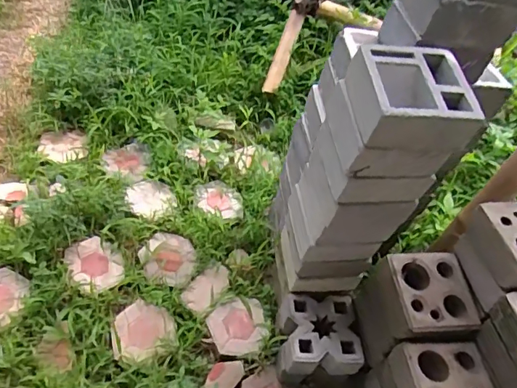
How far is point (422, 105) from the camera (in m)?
0.889
